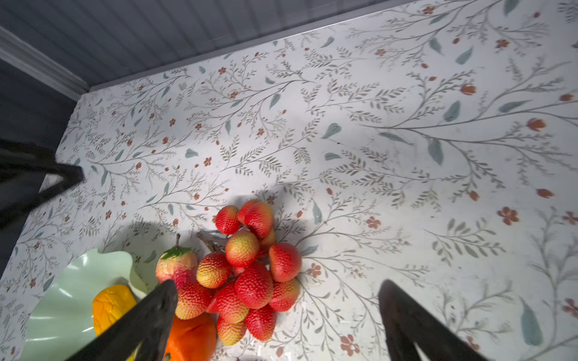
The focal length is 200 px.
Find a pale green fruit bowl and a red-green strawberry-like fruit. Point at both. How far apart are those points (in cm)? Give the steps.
Pale green fruit bowl: pixel (61, 326), depth: about 30.4 cm
Red-green strawberry-like fruit: pixel (253, 283), depth: about 19.9 cm
Difference in the image plane: about 32.3 cm
Depth difference = 30.4 - 19.9 = 10.5 cm
Straight-line distance = sqrt(difference in the image plane^2 + depth difference^2) = sqrt(32.3^2 + 10.5^2) = 34.0 cm
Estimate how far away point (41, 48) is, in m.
0.52
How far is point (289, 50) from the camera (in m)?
0.38
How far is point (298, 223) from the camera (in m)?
0.28
